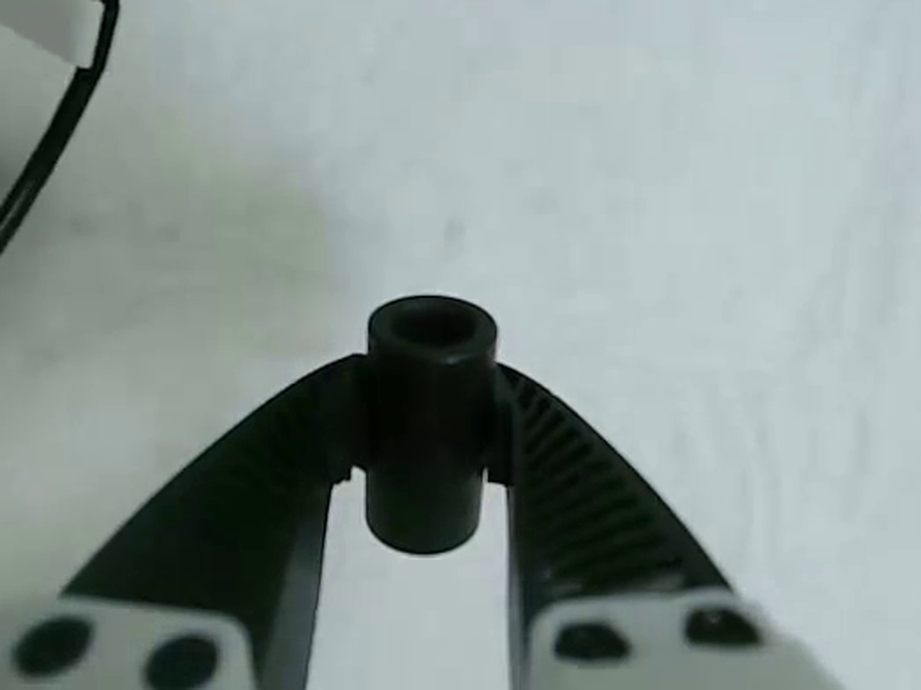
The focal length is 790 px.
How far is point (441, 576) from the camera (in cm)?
17.7
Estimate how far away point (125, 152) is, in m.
0.178
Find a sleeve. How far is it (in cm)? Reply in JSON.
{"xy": [430, 375], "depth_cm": 11.5}
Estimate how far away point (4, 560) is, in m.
0.173
